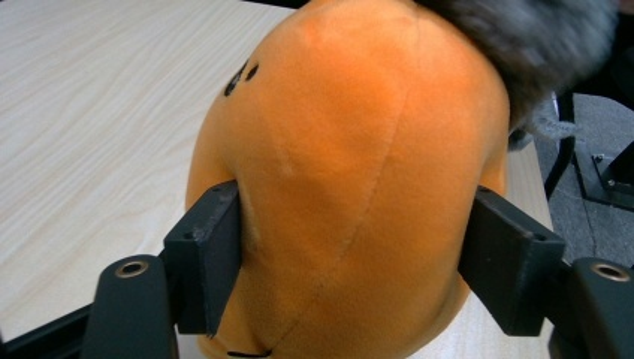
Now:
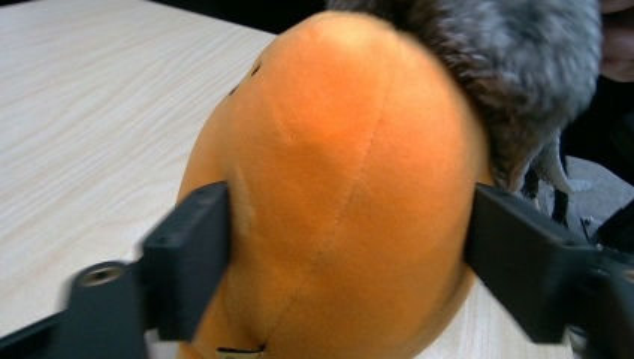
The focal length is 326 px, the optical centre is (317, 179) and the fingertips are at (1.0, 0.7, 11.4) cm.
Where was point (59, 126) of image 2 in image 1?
[59, 126]
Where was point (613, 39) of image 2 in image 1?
out of view
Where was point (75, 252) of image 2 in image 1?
[95, 245]
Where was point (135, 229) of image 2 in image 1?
[146, 218]
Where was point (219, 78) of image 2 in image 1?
[208, 57]
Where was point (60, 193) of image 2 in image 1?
[72, 192]
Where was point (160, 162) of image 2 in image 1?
[161, 150]
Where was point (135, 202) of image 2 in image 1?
[143, 193]
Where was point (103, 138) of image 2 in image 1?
[104, 133]
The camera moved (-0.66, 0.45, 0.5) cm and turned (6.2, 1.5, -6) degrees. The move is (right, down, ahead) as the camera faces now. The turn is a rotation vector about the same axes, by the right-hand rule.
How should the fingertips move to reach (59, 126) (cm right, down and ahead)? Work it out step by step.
In image 1: (59, 126)
Lens distortion: small
With the camera's turn undone = (59, 126) rotated by (-6.2, -1.5, 6) degrees = (54, 134)
Parallax in y = 134 - 126 = 8 px, too small to triangulate
Estimated depth ≈ 23.8 cm
Right of the camera ≈ -19.1 cm
Down from the camera ≈ -4.0 cm
From the fingertips = (right, down, depth) - fingertips = (-19.1, -4.0, 23.8) - (1.0, 0.7, 11.4) = (-20.1, -4.7, 12.4) cm
Between the fingers? no
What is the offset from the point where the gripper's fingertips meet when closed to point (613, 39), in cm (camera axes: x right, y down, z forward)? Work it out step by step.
In image 1: out of view, so can't triangulate
Estimated depth ≈ 15.6 cm
Right of the camera ≈ 14.3 cm
Down from the camera ≈ -6.8 cm
From the fingertips = (right, down, depth) - fingertips = (14.3, -6.8, 15.6) - (1.0, 0.7, 11.4) = (13.3, -7.5, 4.2) cm
Between the fingers? no
